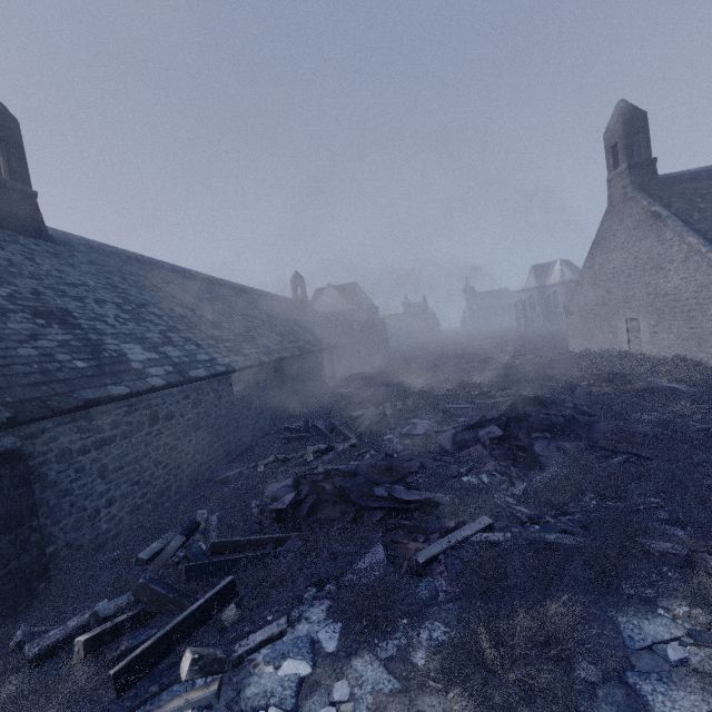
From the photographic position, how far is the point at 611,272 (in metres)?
20.1

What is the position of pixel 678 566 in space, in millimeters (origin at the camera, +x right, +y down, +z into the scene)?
(3576, 2341, 3953)

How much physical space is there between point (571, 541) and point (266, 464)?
268 inches

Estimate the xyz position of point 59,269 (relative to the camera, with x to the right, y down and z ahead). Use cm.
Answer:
(-880, -256, 1056)

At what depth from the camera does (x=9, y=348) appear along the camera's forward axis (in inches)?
253

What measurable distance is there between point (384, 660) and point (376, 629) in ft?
1.16

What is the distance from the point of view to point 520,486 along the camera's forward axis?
6.29m

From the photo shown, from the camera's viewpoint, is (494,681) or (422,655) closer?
(494,681)

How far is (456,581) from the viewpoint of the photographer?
428cm

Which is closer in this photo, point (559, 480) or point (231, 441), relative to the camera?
point (559, 480)

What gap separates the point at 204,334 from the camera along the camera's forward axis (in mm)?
13305

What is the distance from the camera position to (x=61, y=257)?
11523mm

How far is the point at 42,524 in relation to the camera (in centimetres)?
559

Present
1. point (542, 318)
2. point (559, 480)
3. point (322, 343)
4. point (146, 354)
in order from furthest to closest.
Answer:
point (542, 318), point (322, 343), point (146, 354), point (559, 480)

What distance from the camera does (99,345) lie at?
8.33m

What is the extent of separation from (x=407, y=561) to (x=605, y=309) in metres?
22.3

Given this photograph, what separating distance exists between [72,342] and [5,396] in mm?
2638

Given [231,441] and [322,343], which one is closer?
[231,441]

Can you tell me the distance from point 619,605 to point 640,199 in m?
20.1

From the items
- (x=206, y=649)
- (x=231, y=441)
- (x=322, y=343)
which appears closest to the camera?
(x=206, y=649)

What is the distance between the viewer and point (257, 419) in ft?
45.3

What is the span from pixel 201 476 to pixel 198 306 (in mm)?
8811

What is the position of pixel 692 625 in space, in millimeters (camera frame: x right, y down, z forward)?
(3176, 2546, 3359)
